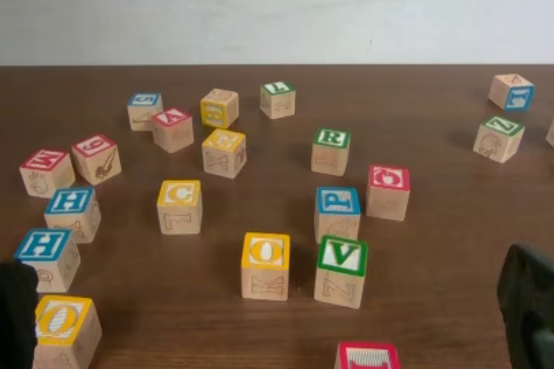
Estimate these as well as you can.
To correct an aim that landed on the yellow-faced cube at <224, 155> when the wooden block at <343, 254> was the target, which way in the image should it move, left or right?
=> right
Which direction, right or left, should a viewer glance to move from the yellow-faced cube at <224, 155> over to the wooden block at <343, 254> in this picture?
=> right
